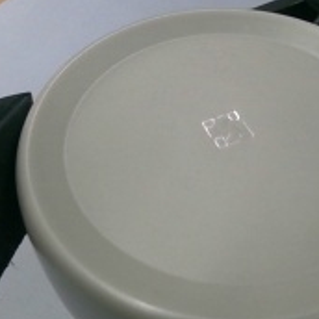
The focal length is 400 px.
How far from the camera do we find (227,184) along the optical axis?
0.07 meters

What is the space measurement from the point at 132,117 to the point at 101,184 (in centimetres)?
1.6

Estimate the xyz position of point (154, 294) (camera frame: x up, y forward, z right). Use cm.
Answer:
(-2.0, 6.1, -0.1)

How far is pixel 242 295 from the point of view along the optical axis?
0.197 ft

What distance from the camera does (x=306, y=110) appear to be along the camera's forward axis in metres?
0.08

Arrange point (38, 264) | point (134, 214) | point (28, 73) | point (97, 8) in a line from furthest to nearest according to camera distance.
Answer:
point (97, 8), point (28, 73), point (38, 264), point (134, 214)

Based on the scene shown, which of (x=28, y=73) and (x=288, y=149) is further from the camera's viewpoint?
(x=28, y=73)

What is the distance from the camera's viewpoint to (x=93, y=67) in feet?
0.30

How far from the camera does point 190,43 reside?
94 millimetres

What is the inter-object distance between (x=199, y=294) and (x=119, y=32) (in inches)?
2.48

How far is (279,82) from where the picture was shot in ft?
0.28

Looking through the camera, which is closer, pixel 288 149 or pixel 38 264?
pixel 288 149

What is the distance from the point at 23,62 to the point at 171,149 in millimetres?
369

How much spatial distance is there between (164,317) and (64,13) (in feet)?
1.49

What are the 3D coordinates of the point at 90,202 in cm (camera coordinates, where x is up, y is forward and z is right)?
(-0.8, 7.3, -1.2)

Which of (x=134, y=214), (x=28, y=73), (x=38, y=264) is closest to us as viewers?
(x=134, y=214)

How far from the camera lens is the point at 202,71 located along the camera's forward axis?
0.09 meters

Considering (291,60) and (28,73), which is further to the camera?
(28,73)

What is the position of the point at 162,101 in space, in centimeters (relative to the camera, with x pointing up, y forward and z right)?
(1.2, 8.5, 0.1)

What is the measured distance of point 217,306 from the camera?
0.194 feet

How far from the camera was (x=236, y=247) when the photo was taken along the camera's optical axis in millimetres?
66

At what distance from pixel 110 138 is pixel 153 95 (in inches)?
0.53

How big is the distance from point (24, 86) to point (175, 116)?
0.33 m
